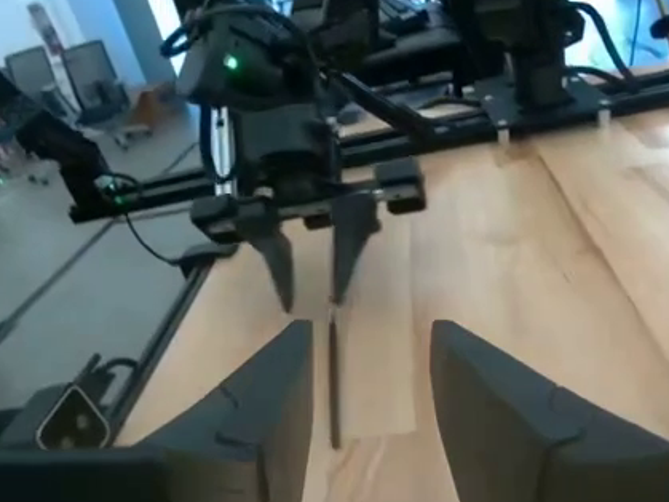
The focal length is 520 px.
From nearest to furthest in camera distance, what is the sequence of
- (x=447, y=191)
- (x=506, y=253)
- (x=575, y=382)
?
(x=575, y=382), (x=506, y=253), (x=447, y=191)

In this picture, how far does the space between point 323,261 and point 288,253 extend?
74 mm

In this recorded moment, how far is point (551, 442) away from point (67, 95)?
5025mm

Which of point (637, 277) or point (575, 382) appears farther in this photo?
point (637, 277)

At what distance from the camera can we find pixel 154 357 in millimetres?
401

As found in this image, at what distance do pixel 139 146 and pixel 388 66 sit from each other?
3.87 metres

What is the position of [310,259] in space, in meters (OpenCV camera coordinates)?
(-0.022, 0.008, 0.475)

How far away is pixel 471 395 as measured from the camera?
0.08 m

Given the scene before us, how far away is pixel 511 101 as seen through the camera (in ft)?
2.07

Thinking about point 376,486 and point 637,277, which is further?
point 637,277

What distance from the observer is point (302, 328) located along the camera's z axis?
0.10 metres

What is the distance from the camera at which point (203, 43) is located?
13.21 inches

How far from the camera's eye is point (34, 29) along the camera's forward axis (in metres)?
4.38

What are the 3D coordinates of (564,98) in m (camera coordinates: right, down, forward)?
(0.258, -0.171, 0.583)

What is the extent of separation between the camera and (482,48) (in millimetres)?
873

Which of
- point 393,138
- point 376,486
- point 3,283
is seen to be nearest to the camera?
point 376,486

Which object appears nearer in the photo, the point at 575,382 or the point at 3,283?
the point at 575,382

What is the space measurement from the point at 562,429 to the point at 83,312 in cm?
252.7

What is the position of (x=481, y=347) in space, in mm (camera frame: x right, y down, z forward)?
(26, 17, 91)

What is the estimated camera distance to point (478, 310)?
0.35 m

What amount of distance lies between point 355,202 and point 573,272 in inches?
6.37

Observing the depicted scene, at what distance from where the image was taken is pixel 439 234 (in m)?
0.45

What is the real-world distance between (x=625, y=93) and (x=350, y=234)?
411mm
